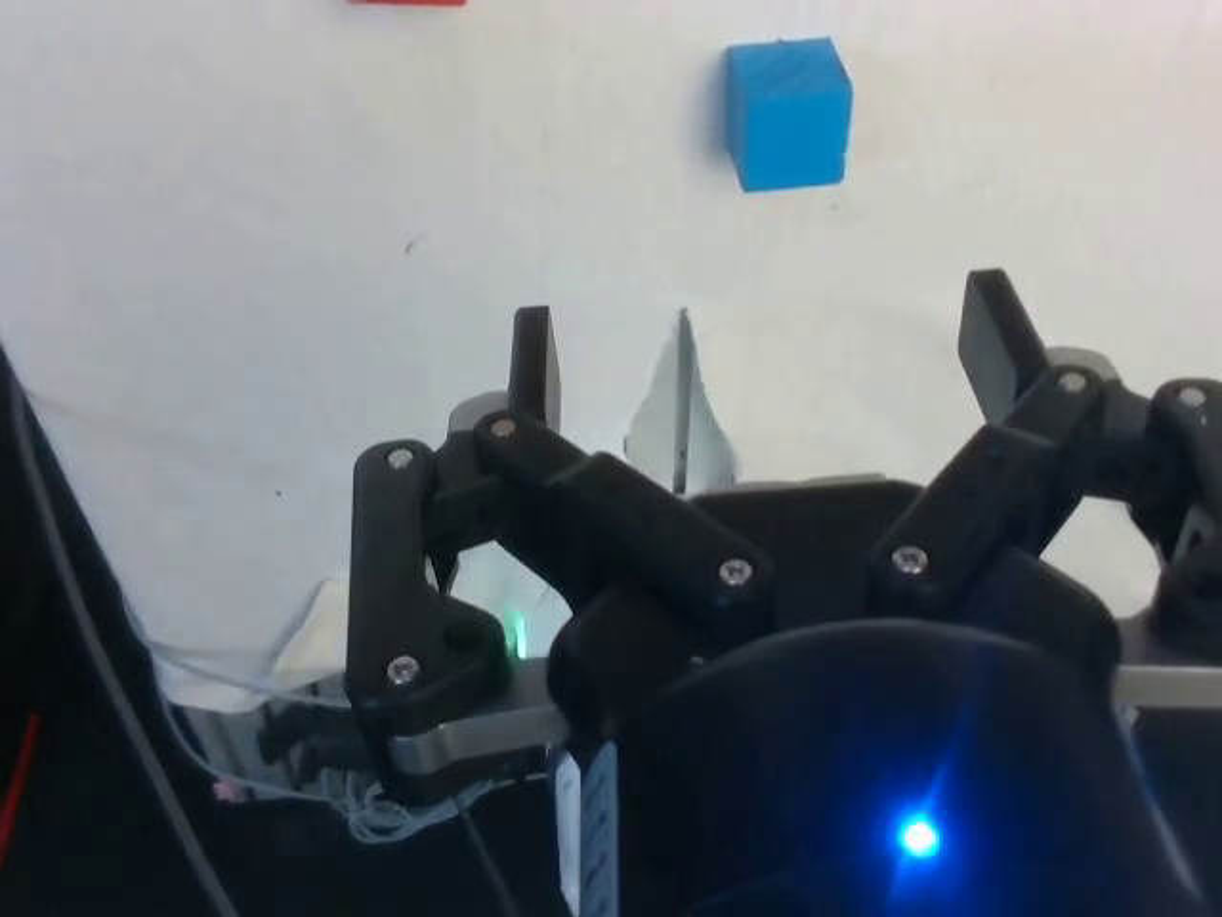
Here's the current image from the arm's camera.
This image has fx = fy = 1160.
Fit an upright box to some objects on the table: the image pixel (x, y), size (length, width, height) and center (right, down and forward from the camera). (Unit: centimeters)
1. blue cube: [789, 104]; [5.2, 4.7, 5.2]; [8.0, -16.4, 55.5] cm

